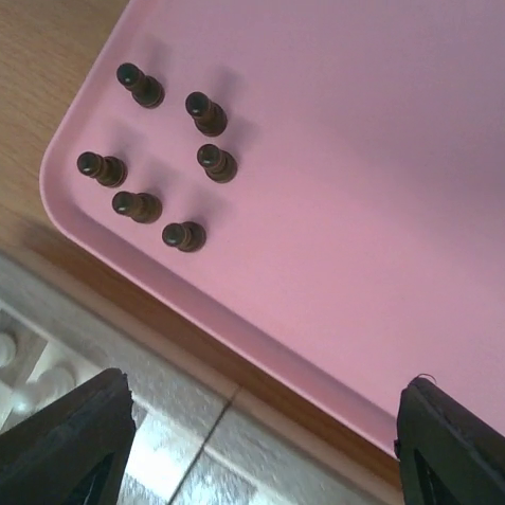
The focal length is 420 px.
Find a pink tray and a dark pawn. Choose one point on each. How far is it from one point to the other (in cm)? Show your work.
Pink tray: pixel (406, 224), depth ≈ 19.2 cm
Dark pawn: pixel (147, 91), depth ≈ 20.1 cm
Offset across the image ≈ 13.9 cm
Depth offset = 20.1 - 19.2 = 0.9 cm
Distance = sqrt(offset across the image^2 + depth offset^2) = sqrt(13.9^2 + 0.9^2) = 13.9 cm
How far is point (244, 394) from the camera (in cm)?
19.8
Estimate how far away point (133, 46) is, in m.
0.214
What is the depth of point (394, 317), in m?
0.192
